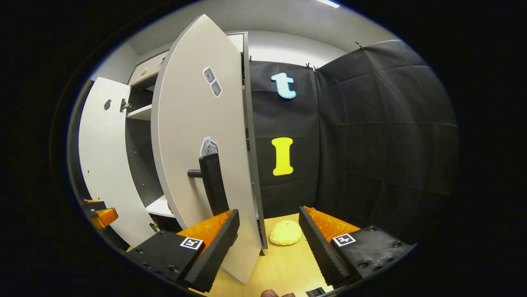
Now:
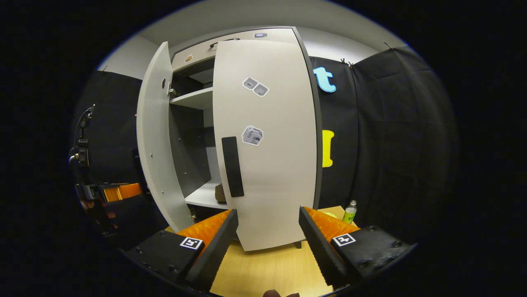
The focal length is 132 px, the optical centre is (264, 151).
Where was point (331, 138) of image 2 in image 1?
[290, 145]
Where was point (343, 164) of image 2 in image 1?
[304, 171]
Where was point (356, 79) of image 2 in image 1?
[319, 83]
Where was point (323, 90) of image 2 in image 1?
[281, 97]
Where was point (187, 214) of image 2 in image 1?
[147, 223]
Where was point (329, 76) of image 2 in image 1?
[290, 81]
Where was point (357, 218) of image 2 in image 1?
hidden
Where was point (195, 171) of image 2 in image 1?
[153, 182]
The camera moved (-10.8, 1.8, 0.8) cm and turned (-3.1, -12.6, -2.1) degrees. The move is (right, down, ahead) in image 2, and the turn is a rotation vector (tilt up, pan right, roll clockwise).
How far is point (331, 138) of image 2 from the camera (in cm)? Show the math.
Same point in image 1: (290, 145)
Lens distortion: too large to triangulate
Estimated depth: about 97.7 cm
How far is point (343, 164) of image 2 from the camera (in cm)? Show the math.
Same point in image 1: (304, 171)
Lens distortion: too large to triangulate
Estimated depth: about 101.7 cm
